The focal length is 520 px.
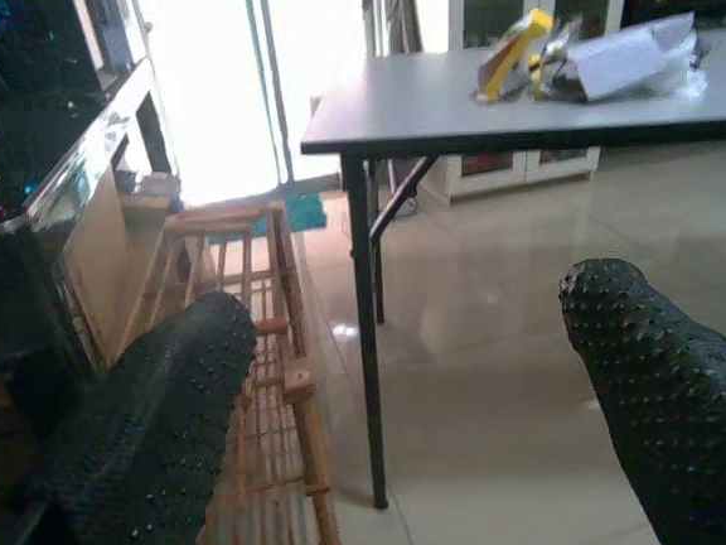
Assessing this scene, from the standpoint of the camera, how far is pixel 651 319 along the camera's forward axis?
0.08 meters

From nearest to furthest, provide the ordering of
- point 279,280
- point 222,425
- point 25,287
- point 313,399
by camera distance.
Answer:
point 222,425
point 25,287
point 313,399
point 279,280

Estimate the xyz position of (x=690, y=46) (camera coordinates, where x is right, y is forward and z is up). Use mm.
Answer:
(374, 579, 259)

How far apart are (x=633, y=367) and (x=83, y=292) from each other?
2.213ft

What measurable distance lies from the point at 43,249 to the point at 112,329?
0.26m

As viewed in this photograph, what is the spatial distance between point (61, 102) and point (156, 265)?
310mm

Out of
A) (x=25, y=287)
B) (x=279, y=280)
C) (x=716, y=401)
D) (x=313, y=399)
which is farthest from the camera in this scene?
(x=279, y=280)

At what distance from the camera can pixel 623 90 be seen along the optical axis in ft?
2.06

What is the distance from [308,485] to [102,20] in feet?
3.41

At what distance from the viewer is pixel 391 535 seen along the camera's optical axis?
0.90 meters

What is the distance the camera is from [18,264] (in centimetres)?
46.3

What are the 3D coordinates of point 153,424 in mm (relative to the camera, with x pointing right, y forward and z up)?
(-28, 69, -20)

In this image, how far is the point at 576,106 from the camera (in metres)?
0.59

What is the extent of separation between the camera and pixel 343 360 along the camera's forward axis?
130.7 cm

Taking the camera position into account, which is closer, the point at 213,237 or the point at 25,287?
the point at 25,287

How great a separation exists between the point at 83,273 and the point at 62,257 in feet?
0.32

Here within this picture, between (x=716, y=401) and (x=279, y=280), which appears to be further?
(x=279, y=280)

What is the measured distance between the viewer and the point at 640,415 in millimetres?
77

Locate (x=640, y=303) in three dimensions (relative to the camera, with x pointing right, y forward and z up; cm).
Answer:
(4.6, 8.4, -0.5)

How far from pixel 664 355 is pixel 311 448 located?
2.085 feet

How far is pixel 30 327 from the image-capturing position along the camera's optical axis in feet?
1.62

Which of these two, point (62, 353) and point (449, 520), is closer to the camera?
point (62, 353)

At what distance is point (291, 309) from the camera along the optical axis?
0.74 metres
